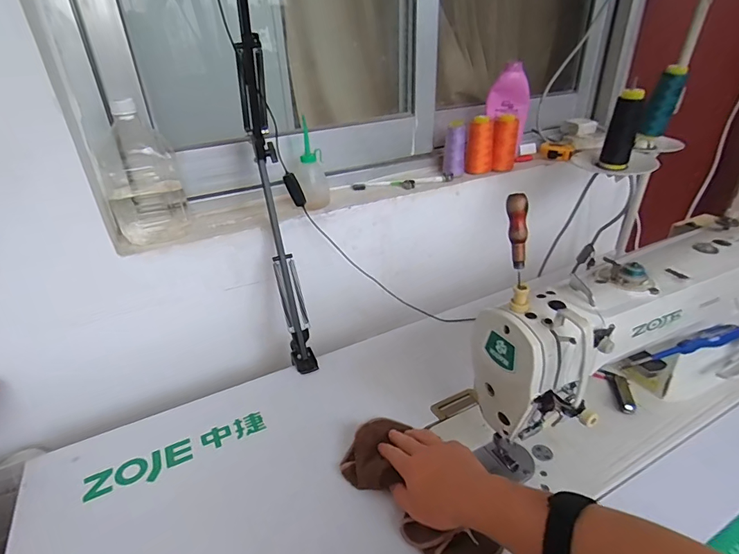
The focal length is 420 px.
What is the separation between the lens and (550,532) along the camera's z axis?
33.3 centimetres

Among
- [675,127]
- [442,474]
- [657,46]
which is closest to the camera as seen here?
[442,474]

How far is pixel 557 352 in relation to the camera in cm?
40.7

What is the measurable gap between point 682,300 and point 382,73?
2.181 feet

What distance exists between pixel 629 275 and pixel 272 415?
493mm

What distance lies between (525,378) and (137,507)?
0.466m

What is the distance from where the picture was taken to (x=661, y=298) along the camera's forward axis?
0.459 meters

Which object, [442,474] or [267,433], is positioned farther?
[267,433]

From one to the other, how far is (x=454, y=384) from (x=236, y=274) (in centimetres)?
41.0

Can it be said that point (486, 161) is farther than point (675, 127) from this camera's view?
No

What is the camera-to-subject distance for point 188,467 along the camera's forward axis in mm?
535

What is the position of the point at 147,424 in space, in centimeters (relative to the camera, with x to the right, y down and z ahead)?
(-32.5, 21.7, 60.9)

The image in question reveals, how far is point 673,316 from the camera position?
1.542ft

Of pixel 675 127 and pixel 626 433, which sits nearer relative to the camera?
pixel 626 433

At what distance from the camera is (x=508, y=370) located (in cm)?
43.7

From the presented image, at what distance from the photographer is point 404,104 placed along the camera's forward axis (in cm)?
81.1

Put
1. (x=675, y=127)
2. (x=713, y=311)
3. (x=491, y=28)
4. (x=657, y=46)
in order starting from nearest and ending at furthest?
(x=713, y=311)
(x=657, y=46)
(x=675, y=127)
(x=491, y=28)

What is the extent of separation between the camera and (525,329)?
16.15 inches

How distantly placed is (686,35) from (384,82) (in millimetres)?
509

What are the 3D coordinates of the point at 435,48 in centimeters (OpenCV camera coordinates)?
(11.8, -40.7, 75.1)

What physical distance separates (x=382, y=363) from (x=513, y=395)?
0.897 ft

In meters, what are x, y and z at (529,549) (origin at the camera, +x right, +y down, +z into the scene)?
(0.129, 0.220, 0.340)

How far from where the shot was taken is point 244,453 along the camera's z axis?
55.8 centimetres
